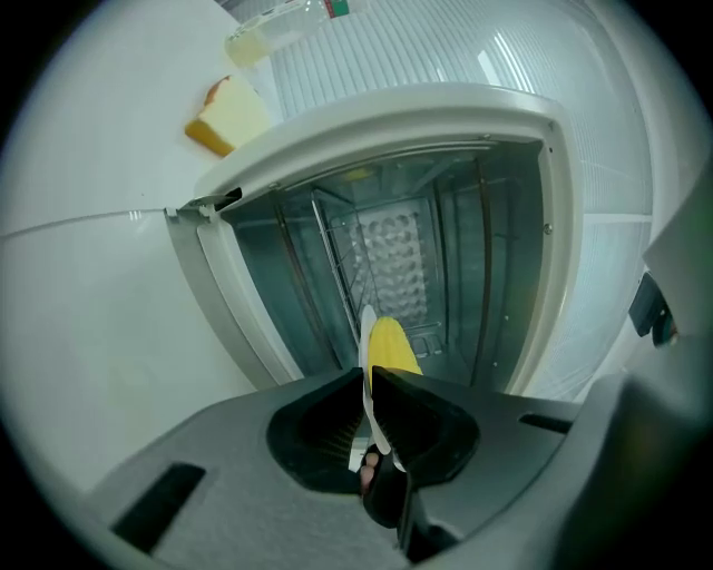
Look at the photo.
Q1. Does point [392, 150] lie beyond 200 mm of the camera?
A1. No

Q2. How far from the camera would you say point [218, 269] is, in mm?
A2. 99

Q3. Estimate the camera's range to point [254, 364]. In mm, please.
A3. 130

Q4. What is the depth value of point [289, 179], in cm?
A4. 8.1

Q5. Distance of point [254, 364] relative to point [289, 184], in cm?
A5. 15.0

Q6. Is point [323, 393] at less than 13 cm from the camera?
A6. Yes

